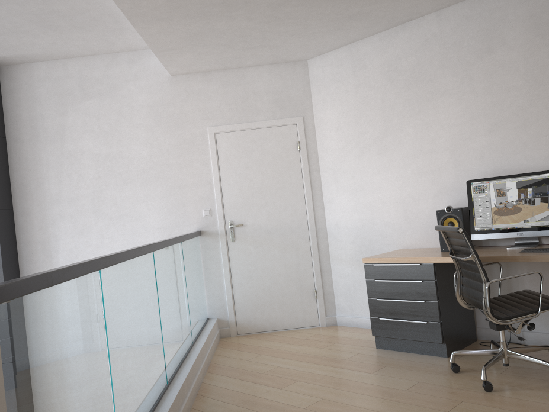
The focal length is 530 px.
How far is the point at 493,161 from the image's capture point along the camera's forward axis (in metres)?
4.09

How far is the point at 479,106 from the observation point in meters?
4.14

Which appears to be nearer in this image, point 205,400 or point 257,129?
point 205,400

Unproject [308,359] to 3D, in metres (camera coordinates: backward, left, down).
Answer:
(-4.24, -0.27, 1.23)

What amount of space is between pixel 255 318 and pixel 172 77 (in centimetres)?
259

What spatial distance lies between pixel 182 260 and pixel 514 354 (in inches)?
97.7

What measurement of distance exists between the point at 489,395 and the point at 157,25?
3.36m

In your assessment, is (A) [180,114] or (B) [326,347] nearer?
(B) [326,347]

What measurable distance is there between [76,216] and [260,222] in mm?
1869

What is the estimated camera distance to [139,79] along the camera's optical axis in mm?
5326

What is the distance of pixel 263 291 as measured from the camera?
531cm

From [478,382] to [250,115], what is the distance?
10.6 ft

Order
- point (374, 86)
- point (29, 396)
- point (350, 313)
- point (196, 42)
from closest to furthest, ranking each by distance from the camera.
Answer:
point (29, 396)
point (196, 42)
point (374, 86)
point (350, 313)

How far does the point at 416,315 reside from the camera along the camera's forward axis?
13.1ft

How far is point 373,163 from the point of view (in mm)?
4860

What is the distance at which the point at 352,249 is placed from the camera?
16.8 feet

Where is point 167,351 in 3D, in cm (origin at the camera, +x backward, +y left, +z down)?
(-338, 69, 94)

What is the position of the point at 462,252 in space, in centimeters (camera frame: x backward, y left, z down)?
(-343, -122, 30)

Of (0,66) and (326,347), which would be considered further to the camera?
(0,66)

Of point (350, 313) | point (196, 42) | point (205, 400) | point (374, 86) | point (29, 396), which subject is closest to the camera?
point (29, 396)

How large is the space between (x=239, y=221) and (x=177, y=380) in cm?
217

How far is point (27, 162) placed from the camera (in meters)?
5.32

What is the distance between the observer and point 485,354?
11.3 feet
